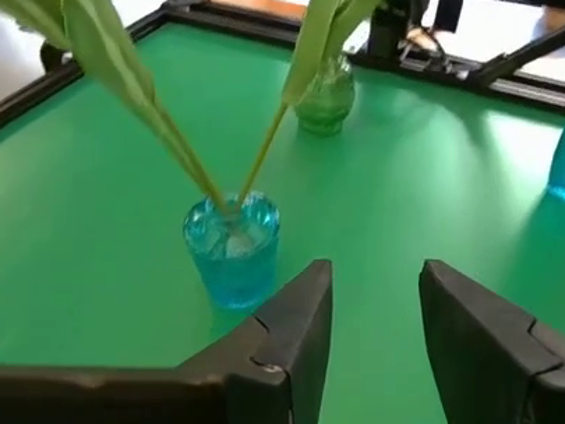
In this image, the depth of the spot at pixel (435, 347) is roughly 9.0 centimeters.
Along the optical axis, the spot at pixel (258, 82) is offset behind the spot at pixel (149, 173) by 13.1 centimeters.
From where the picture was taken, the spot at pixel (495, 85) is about 59.3 centimeters away.
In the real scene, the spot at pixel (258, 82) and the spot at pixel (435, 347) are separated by 57.7 centimeters, point to point.
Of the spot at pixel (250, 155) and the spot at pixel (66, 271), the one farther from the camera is the spot at pixel (250, 155).
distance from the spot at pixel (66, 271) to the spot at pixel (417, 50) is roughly 53.9 centimeters
